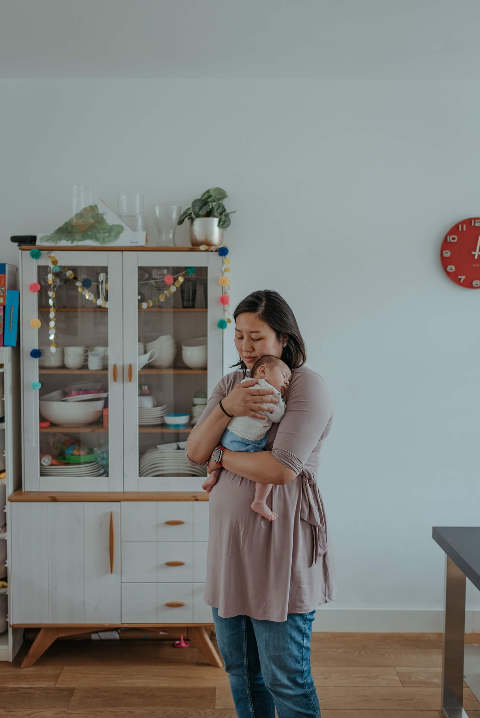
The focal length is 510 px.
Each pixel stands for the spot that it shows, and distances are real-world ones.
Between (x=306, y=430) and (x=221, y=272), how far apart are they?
3.64ft

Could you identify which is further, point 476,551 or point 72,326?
point 72,326

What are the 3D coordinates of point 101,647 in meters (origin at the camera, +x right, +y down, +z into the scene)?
(-0.65, 1.36, 2.40)

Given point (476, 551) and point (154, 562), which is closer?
point (476, 551)

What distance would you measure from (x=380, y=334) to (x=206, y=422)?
1362mm

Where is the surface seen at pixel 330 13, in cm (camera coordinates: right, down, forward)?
(34, -131, 194)

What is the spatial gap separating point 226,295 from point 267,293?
2.55ft

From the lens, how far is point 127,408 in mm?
2258

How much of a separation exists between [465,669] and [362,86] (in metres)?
2.64

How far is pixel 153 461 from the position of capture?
7.51 ft

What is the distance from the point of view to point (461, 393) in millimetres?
2518

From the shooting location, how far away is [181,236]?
8.20 feet

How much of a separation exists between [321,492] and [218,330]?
94 centimetres

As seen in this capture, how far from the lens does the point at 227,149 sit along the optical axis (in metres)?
2.48

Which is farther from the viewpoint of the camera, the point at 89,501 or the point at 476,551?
the point at 89,501

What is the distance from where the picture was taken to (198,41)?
213 cm

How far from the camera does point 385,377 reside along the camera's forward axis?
8.27 feet

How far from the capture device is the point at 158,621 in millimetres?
2230

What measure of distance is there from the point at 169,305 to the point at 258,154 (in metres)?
0.89

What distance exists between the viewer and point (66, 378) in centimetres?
228

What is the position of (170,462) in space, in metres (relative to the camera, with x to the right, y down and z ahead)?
(-0.31, 0.47, 2.29)
